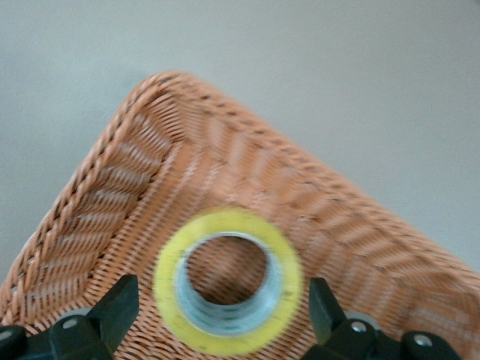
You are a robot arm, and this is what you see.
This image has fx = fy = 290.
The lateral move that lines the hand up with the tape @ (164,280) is 4.8 cm to the left.
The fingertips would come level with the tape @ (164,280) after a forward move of 5.1 cm.
